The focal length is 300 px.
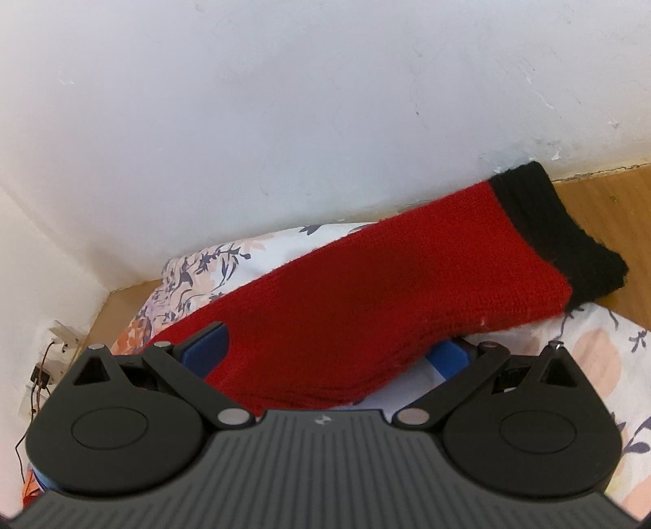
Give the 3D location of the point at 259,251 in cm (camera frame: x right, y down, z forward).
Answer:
(-5.8, -0.3, 27.1)

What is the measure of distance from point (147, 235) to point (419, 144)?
352 mm

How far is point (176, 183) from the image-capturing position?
10.61 inches

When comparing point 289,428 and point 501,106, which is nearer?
point 289,428

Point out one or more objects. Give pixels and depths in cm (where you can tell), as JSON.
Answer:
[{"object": "white wall", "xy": [285, 102], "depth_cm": 18.4}, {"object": "red sleeve", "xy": [366, 293]}, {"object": "black cuff", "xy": [558, 232]}]

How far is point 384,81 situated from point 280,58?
65 mm

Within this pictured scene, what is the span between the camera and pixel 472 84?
141 mm

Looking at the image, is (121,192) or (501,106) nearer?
(501,106)

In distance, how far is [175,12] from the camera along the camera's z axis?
13.7 centimetres

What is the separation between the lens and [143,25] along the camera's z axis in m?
0.144

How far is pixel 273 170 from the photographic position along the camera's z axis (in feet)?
0.765

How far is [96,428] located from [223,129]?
0.216 m

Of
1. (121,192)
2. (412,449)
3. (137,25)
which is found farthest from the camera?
(121,192)

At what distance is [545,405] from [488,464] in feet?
0.082

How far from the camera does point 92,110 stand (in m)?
0.209

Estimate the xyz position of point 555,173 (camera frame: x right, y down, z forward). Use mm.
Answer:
(159, -56, 161)

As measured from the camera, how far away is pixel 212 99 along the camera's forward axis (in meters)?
0.191

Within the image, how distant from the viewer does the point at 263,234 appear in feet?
0.929
